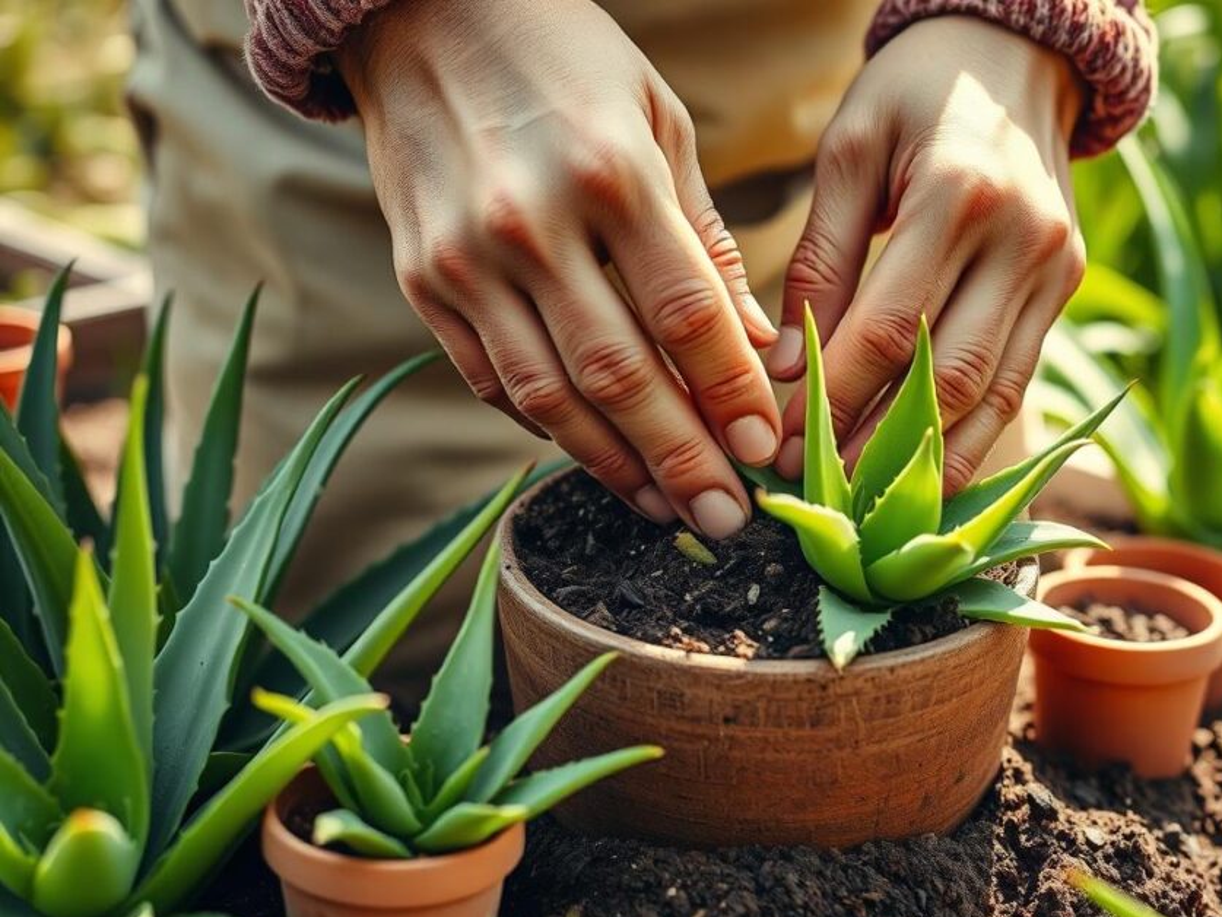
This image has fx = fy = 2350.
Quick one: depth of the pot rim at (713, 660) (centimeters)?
97.4 centimeters

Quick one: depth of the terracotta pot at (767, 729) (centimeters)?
97.9 centimeters

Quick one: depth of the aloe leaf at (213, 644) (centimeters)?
100.0 centimeters

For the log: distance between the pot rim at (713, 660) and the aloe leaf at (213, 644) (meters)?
0.215 meters

